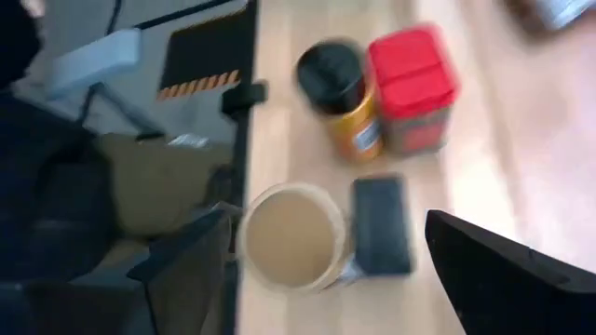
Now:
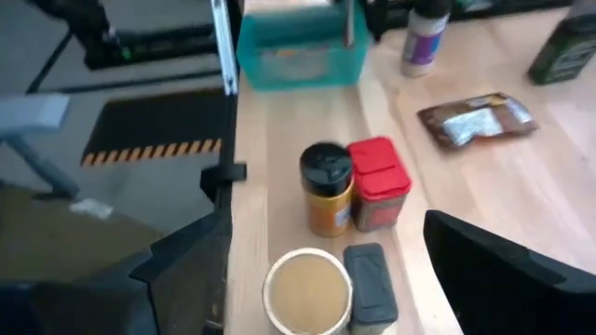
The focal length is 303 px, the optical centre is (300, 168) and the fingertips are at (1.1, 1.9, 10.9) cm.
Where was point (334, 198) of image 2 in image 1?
[348, 116]
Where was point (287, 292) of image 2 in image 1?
[260, 240]
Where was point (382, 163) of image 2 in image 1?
[416, 63]
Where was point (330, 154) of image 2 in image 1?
[333, 59]
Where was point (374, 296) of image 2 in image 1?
[384, 241]
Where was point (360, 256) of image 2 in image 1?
[372, 190]
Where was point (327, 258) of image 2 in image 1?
[314, 197]
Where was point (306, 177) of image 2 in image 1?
[308, 91]
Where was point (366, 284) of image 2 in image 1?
[375, 225]
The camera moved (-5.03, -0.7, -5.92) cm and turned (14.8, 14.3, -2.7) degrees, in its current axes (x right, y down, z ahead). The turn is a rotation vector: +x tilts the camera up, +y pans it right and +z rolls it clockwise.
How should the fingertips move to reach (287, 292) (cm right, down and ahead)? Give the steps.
Same point in image 1: (260, 240)
Lens distortion: small
With the camera's turn undone = (260, 240) rotated by (-14.8, -14.3, 2.7) degrees = (163, 335)
Disparity in x = 163 - 287 = -124 px
Pixels from centre = 163 - 300 = -137 px
Depth = (focal length * move right - pixels from centre * move ahead) / disparity = (303 * (-5.03) - (-137) * (-5.92)) / (-124) = (-1524.09 - 811.04) / (-124) = -2335.13 / (-124) = 18.8 cm
Right of the camera = (x - centre x) * depth / focal length = (287 - 300) * 18.8 / 303 = -0.8 cm
Down from the camera = (y - centre y) * depth / focal length = (292 - 168) * 18.8 / 303 = 7.7 cm
Offset = (right, down, depth) - fingertips = (-0.8, 7.7, 18.8) - (1.1, 1.9, 10.9) = (-1.9, 5.8, 7.9) cm
Between the fingers? no
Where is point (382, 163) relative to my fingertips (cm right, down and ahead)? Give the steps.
Same point in image 1: (416, 63)
Lens distortion: small
With the camera's turn undone = (416, 63) rotated by (-14.8, -14.3, 2.7) degrees = (334, 152)
Disparity in x = 334 - 382 = -48 px
Pixels from centre = 334 - 300 = 34 px
Depth = (focal length * move right - pixels from centre * move ahead) / disparity = (303 * (-5.03) - 34 * (-5.92)) / (-48) = (-1524.09 - (-201.28)) / (-48) = -1322.81 / (-48) = 27.6 cm
Right of the camera = (x - centre x) * depth / focal length = (382 - 300) * 27.6 / 303 = 7.5 cm
Down from the camera = (y - centre y) * depth / focal length = (163 - 168) * 27.6 / 303 = -0.5 cm
Offset = (right, down, depth) - fingertips = (7.5, -0.5, 27.6) - (1.1, 1.9, 10.9) = (6.4, -2.4, 16.7) cm
Between the fingers? no
